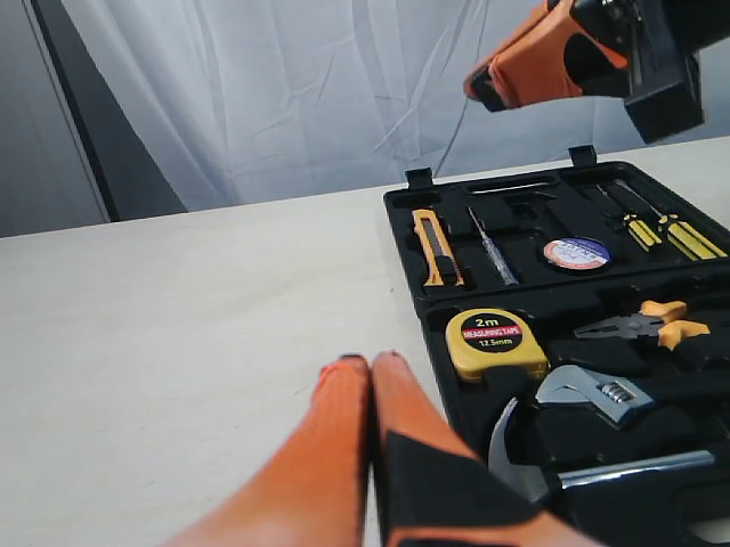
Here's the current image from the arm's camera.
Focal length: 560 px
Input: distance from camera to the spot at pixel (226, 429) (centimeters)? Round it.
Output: About 39 centimeters from the camera.
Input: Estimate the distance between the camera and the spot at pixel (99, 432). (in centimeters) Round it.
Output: 39 centimeters.
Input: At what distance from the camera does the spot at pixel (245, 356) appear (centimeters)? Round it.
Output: I'd say 45 centimeters.
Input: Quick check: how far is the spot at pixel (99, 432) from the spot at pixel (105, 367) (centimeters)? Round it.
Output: That's roughly 7 centimeters.
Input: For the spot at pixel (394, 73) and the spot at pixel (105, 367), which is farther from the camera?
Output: It's the spot at pixel (394, 73).
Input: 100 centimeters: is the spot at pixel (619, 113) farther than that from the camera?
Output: Nope.
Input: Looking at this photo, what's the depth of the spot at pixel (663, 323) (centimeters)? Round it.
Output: 42 centimeters, roughly.
